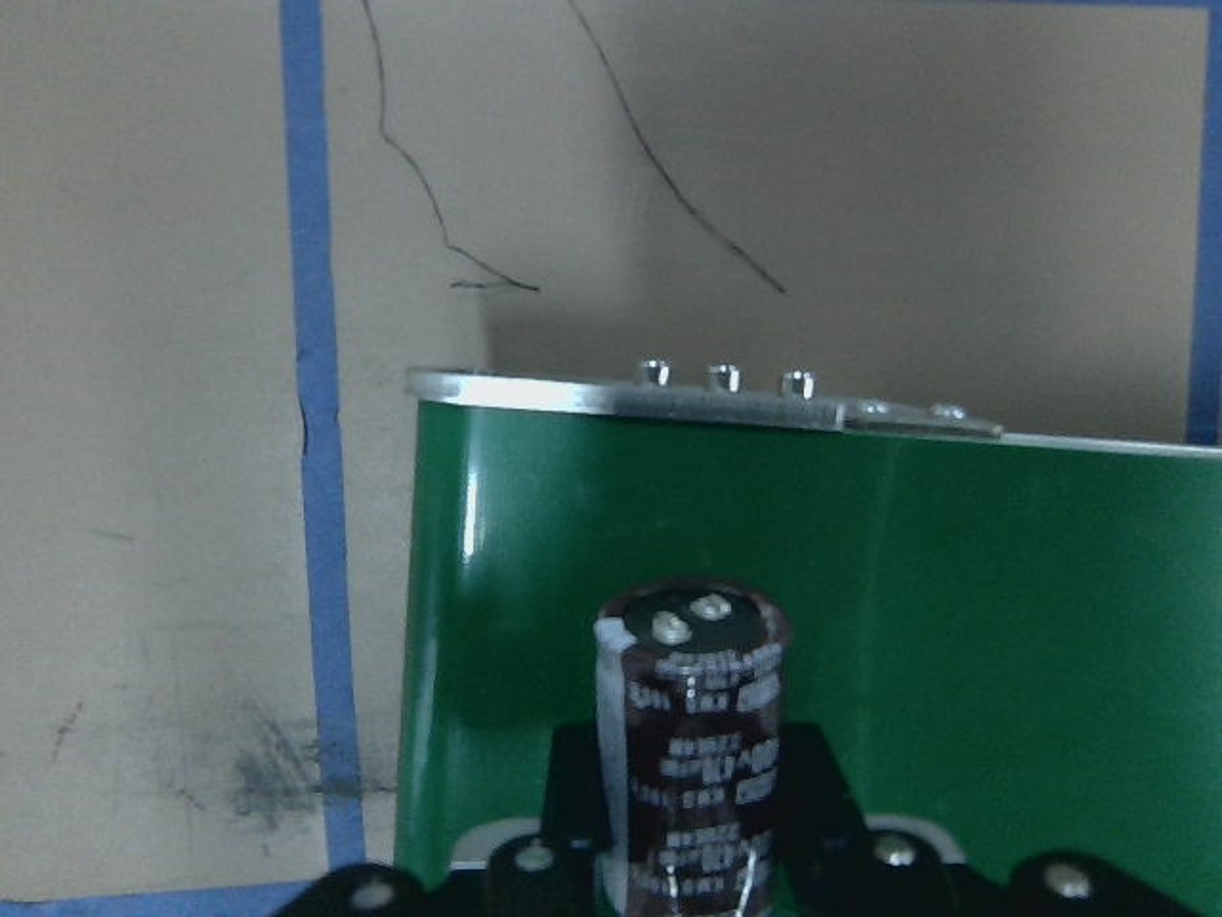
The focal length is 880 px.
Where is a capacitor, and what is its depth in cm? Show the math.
Pixel: (690, 736)
Edge pixels: (598, 747), (778, 747)
Apparent span = 778 - 598 = 180 px
Physical span ≈ 2.8 cm
Distance from the camera = focal length · physical span / apparent span = 880 · 2.8 / 180 = 13.7 cm
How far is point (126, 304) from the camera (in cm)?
22.3
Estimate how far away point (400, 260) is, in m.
0.228
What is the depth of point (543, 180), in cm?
22.9
